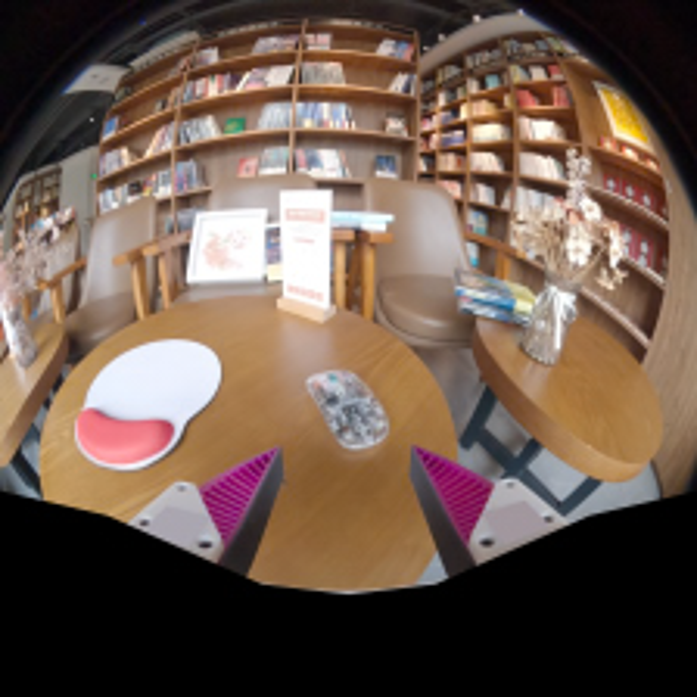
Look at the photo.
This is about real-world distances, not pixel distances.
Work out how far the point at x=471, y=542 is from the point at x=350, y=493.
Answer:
164 mm
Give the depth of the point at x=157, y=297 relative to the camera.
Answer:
907 mm
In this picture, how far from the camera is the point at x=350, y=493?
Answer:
211 mm
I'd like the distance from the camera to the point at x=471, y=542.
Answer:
63 mm
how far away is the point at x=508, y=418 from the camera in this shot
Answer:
975 mm
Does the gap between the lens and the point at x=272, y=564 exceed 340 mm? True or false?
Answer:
false
